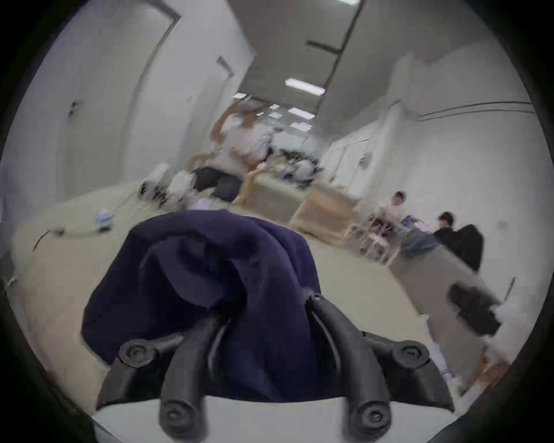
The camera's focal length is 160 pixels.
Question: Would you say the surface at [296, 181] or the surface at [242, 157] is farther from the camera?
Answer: The surface at [296, 181].

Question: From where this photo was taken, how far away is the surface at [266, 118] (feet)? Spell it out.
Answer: Twenty-three feet.

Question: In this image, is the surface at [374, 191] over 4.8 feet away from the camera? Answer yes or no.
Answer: Yes.

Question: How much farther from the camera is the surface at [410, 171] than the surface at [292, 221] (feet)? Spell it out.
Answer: Three feet.

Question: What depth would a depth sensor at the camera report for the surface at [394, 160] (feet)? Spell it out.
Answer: Ten feet.

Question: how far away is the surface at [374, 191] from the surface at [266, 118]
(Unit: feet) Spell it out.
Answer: Twenty feet.

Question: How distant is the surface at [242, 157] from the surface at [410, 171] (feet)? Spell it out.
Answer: Eleven feet.

